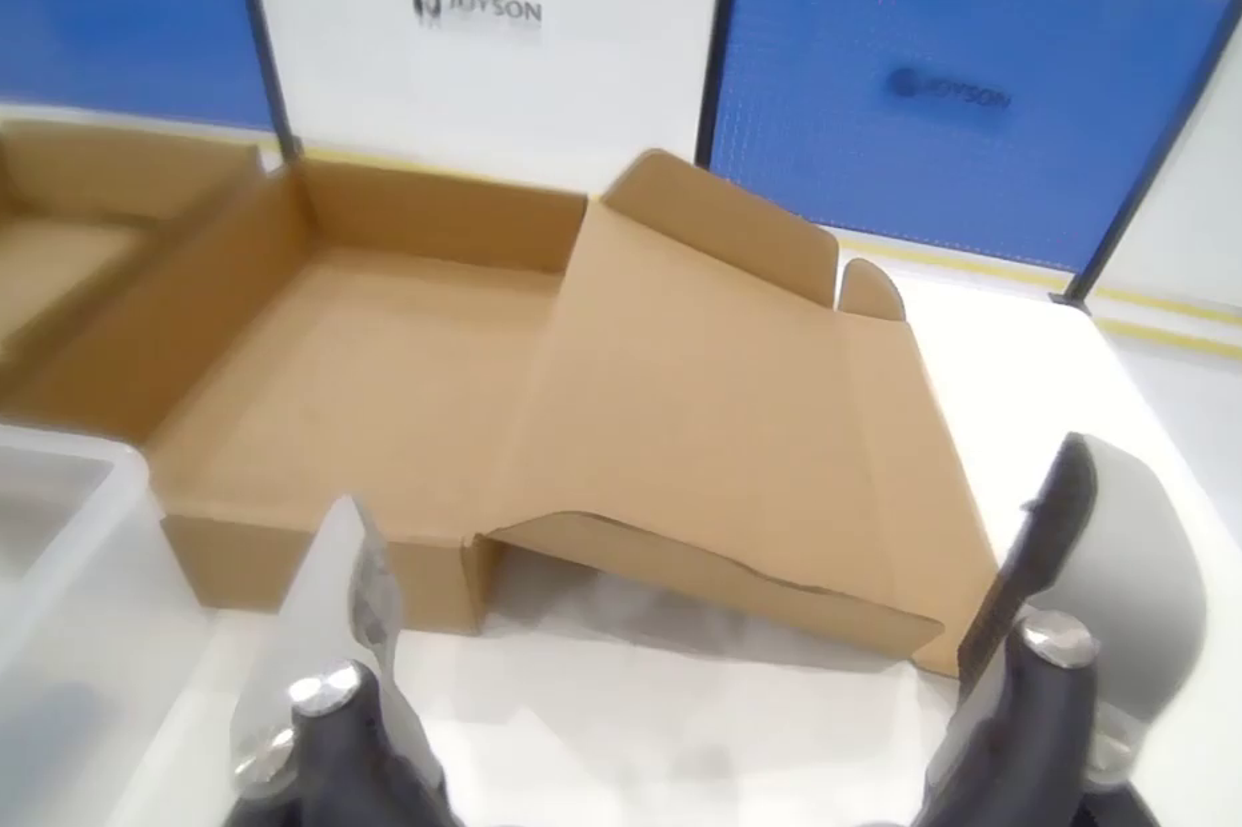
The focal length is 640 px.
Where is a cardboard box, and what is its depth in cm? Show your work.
Position in the image: (639, 383)
Edges: (64, 349), (943, 424)
Size in the image = √((943 - 64)² + (424 - 349)²) = 882 px
True size ≈ 49.3 cm
Distance from the camera = focal length · true size / size in the image = 640 · 49.3 / 882 = 35.8 cm
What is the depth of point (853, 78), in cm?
201.0
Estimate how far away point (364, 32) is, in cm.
202.0
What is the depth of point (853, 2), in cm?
186.5
